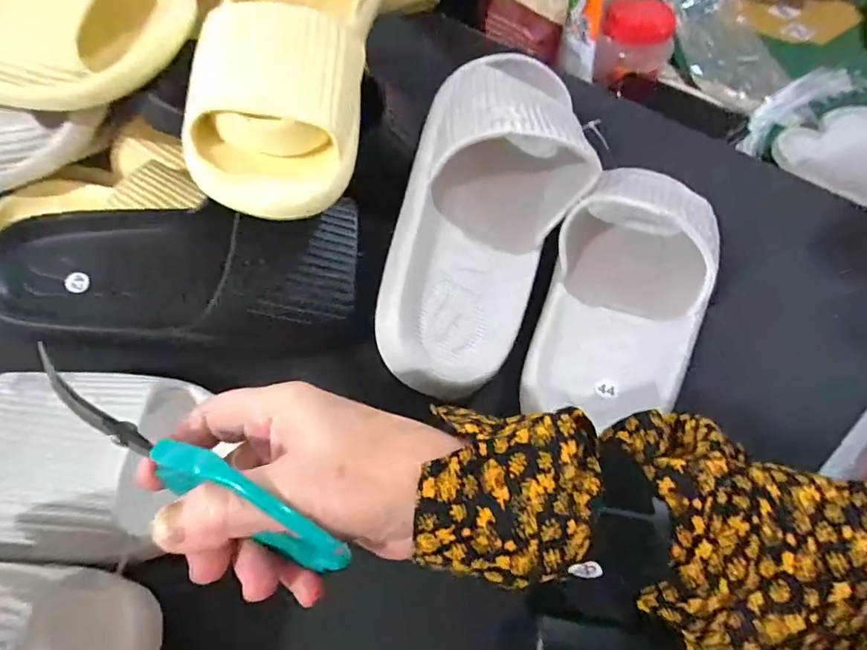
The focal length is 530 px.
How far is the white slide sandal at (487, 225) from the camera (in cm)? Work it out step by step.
Edges: (550, 69), (394, 377)
Physical size ≈ 24.1 cm
Size in pixels = √((550 − 394)² + (377 − 69)²) = 345 px
Depth = focal length × physical size ÷ size in pixels = 530 × 24.1 ÷ 345 = 37.0 cm
